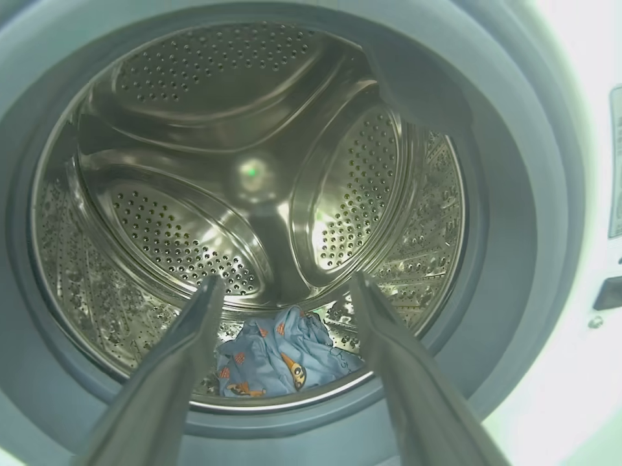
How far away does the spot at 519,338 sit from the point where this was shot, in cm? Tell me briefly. The spot at 519,338 sits about 19.2 cm away.
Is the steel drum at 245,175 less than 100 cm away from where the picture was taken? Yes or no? yes
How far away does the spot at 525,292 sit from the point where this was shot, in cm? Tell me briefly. Somewhere near 18.2 cm.
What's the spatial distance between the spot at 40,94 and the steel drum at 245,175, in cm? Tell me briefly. Estimated: 34.3 cm.
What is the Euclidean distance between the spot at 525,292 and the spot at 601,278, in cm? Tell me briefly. It's about 4.9 cm.
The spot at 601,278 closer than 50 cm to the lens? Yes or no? yes
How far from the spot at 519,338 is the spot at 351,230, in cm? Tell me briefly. Looks like 37.3 cm.
